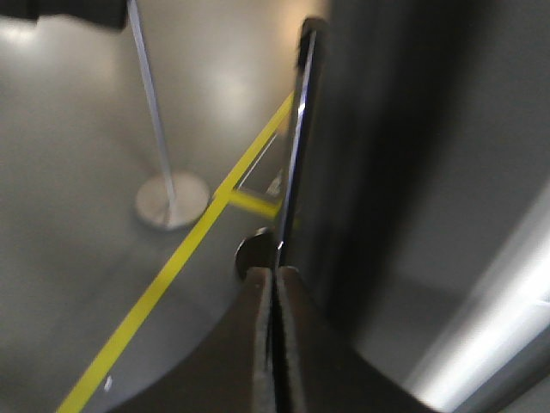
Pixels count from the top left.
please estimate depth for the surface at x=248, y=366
about 0.074 meters

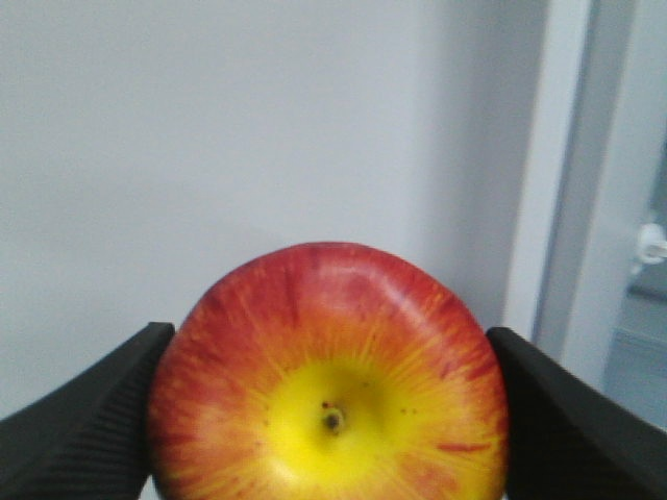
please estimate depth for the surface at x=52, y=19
about 0.191 meters

